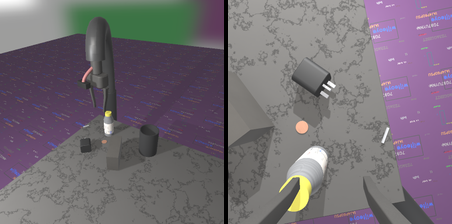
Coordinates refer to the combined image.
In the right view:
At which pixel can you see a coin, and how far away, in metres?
(302,127), 0.257 metres

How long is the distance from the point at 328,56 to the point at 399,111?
758 mm

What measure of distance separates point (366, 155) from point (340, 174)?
0.198ft

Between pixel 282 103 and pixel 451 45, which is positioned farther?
pixel 451 45

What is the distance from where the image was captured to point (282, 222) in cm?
25.6

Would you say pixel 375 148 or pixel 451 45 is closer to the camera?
pixel 375 148

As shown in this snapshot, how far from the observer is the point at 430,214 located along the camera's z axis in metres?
0.874

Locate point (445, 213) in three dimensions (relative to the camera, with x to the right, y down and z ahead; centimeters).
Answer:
(67.4, 64.8, 87.2)

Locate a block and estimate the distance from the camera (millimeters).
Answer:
(244, 114), 201 millimeters

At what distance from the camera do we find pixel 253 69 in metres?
0.263

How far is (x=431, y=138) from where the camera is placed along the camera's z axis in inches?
34.82

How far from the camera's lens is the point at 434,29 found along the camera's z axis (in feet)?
2.953

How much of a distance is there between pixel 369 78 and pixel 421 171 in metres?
0.899

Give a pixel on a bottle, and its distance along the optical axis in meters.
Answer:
(308, 175), 0.155 meters

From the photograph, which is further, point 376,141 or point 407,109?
point 407,109

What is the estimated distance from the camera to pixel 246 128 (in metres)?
0.191

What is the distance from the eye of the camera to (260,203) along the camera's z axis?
257mm

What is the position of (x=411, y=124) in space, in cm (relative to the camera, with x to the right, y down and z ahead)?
(46.3, 7.9, 88.9)

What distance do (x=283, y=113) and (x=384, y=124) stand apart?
0.192 meters

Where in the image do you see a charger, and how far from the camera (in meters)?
[312,78], 0.219 meters

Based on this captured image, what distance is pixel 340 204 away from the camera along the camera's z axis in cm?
25.5
